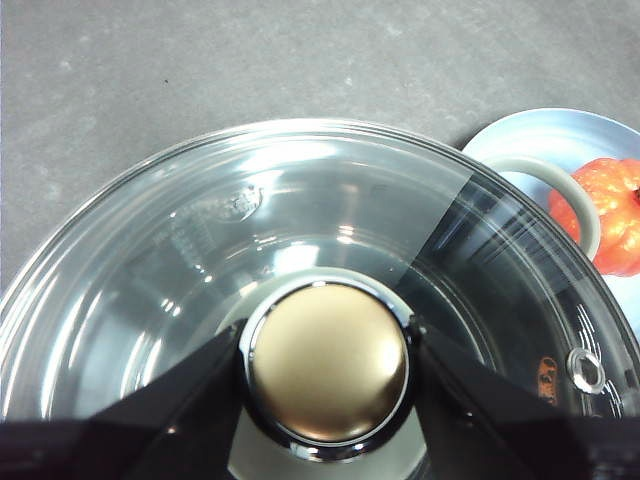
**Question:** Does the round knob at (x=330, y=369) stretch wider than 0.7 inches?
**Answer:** yes

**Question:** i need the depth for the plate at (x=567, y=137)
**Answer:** It's 37.3 centimetres away.

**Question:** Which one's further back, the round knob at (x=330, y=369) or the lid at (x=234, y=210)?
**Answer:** The lid is farther.

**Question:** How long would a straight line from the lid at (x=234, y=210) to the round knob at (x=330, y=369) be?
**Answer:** That's roughly 12.1 centimetres.

